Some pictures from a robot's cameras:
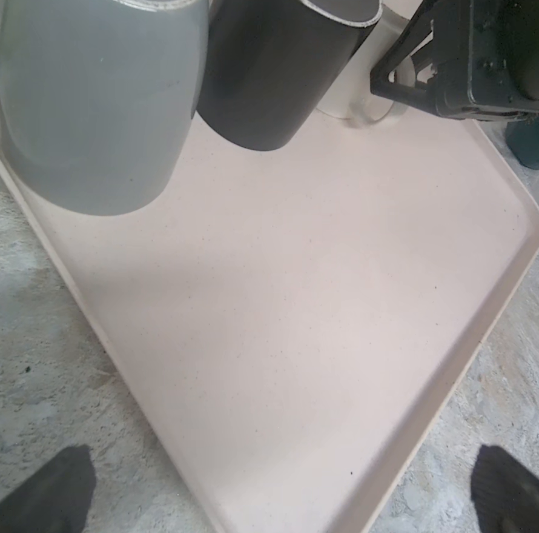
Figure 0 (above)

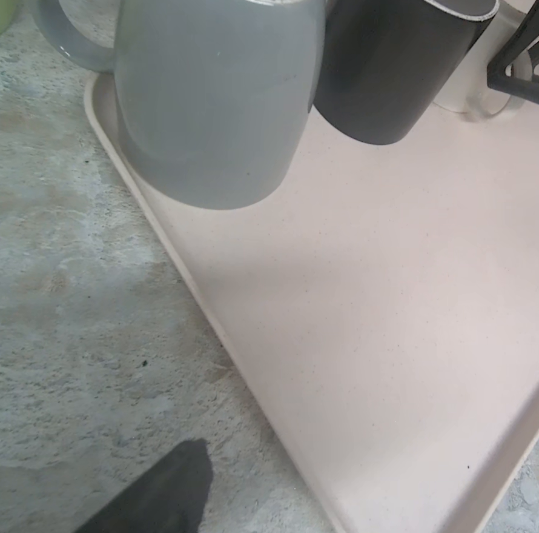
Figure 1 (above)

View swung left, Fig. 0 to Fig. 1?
yes
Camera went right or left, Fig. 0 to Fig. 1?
left
